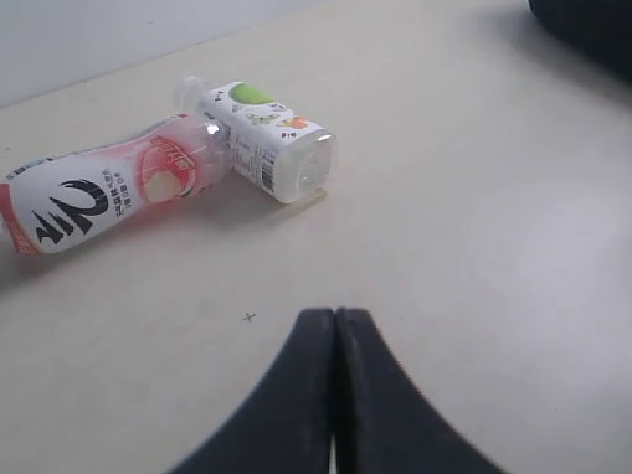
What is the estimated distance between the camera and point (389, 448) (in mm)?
74

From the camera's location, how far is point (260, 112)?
20.04 inches

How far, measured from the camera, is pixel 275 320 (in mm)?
422

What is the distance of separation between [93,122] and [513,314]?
435 mm

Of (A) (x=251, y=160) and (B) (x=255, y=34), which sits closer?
(A) (x=251, y=160)

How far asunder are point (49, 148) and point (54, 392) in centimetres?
27.5

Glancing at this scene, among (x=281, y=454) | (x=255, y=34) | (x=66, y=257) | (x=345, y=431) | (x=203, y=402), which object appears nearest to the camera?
(x=281, y=454)

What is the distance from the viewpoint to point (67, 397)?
1.243 ft

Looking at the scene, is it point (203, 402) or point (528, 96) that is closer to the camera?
point (203, 402)

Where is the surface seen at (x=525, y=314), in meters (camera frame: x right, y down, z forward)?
(0.146, 0.054, 0.429)

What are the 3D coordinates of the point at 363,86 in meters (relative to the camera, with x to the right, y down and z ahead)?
(0.053, -0.169, 0.675)

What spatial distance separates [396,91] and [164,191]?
1.007 ft

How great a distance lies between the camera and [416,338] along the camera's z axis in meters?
0.413

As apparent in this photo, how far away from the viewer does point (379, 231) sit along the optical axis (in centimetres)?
49.1

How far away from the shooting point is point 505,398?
38.0cm

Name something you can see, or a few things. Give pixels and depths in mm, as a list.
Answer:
- table (498, 294): 442 mm

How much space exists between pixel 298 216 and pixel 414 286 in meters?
0.115

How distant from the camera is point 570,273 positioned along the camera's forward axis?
459mm
